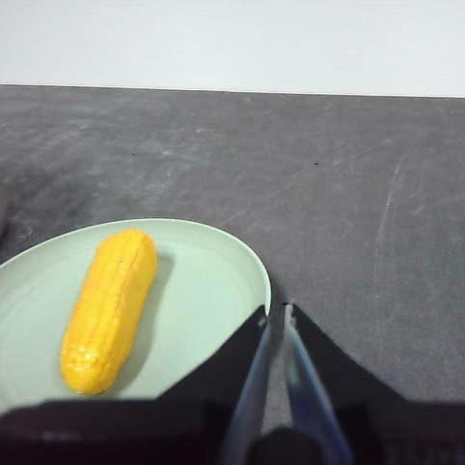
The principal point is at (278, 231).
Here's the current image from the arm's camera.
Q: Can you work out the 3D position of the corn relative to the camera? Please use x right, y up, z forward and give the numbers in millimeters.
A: (-99, -59, 244)
